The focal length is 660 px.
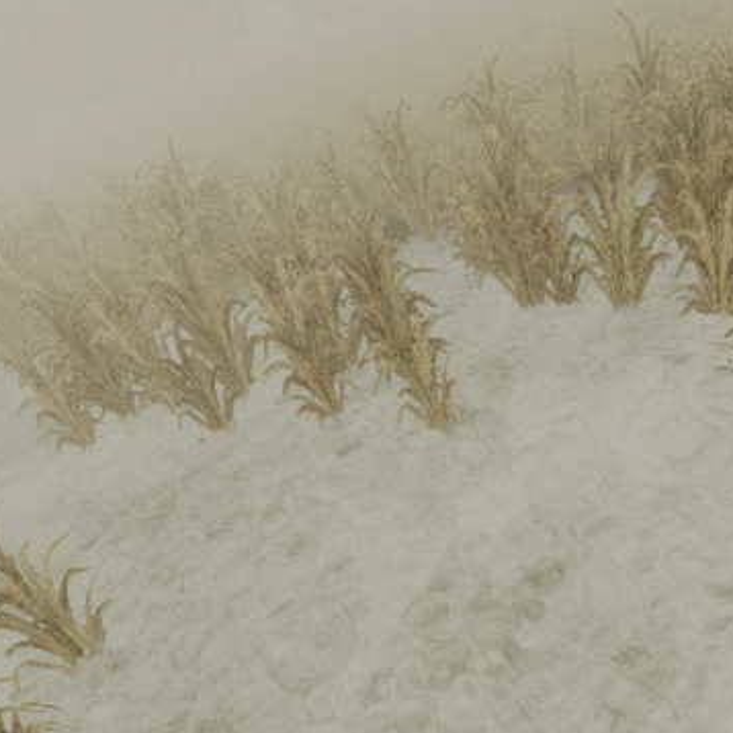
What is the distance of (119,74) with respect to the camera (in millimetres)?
30380

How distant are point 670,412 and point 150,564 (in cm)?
444

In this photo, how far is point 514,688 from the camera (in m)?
4.04

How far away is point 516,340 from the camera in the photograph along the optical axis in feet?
21.0

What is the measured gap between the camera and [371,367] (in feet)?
22.7

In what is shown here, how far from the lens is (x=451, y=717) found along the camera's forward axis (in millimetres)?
4055

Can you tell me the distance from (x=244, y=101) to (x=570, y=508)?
2251 cm

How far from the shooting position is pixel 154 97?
102 feet

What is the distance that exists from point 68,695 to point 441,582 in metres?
2.79

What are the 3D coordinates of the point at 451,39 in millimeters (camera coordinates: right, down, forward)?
(2515, -9663, 18143)

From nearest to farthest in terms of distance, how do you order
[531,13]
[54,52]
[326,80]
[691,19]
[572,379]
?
[572,379], [691,19], [531,13], [326,80], [54,52]

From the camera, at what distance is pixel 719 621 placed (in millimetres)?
3868

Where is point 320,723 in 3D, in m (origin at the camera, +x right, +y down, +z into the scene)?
(-0.26, 2.14, 4.32)

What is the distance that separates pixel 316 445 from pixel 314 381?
88 centimetres

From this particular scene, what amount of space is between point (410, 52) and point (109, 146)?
11.9 metres

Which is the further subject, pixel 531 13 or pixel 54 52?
pixel 54 52

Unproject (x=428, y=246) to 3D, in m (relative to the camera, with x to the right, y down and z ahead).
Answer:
(0.84, -1.62, 8.46)

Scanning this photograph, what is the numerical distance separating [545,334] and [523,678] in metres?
3.22

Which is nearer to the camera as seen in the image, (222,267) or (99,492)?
(99,492)

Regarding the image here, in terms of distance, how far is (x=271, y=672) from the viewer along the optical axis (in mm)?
4696

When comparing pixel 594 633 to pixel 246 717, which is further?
pixel 246 717

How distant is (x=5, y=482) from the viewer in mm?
7689

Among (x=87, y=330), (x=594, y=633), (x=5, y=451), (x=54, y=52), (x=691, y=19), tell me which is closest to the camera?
(x=594, y=633)
